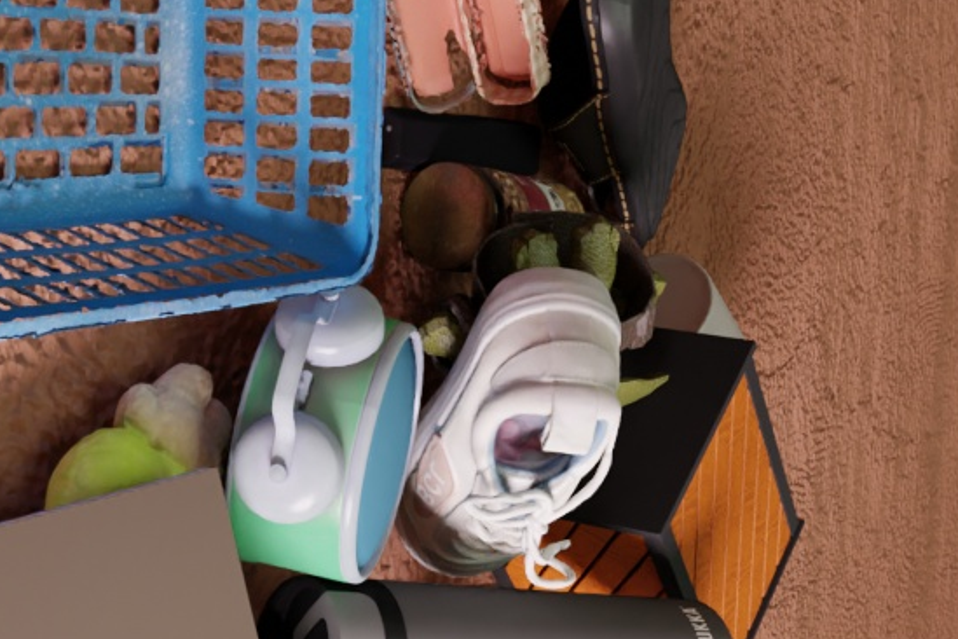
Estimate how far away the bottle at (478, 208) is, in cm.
85.8
